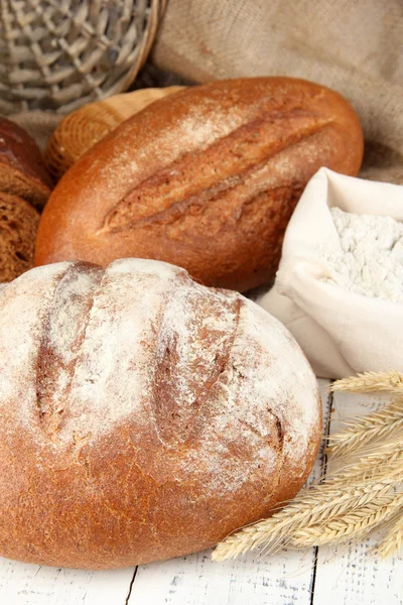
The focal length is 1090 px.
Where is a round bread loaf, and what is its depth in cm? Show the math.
Position in the image: (202, 180)
Opposite edges: (38, 244), (356, 120)
Apparent size = sqrt((356 - 38)^2 + (244 - 120)^2) = 341 px
Actual size: about 23.0 cm
Depth = focal length * actual size / apparent size = 1090 * 23.0 / 341 = 73.5 cm
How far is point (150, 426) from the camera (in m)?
0.577
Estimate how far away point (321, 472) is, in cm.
64.9
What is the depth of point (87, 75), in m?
0.922
